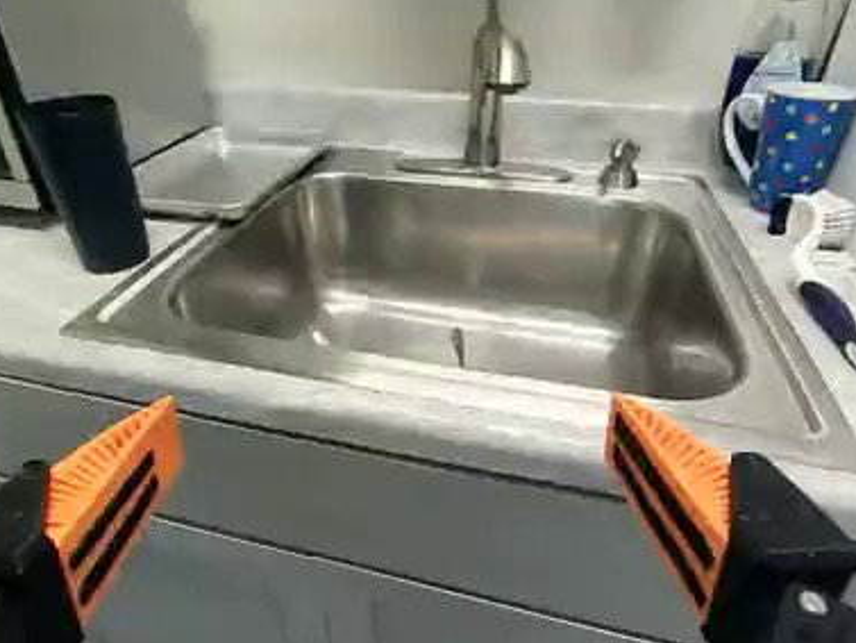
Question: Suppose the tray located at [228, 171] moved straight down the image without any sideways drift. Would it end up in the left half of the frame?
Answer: yes

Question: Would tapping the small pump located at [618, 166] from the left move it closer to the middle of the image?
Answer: no

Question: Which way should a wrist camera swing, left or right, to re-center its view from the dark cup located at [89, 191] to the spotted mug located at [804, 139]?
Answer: right

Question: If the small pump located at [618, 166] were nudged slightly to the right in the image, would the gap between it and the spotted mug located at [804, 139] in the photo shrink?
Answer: yes

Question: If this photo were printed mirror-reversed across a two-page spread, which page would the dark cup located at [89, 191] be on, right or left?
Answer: right

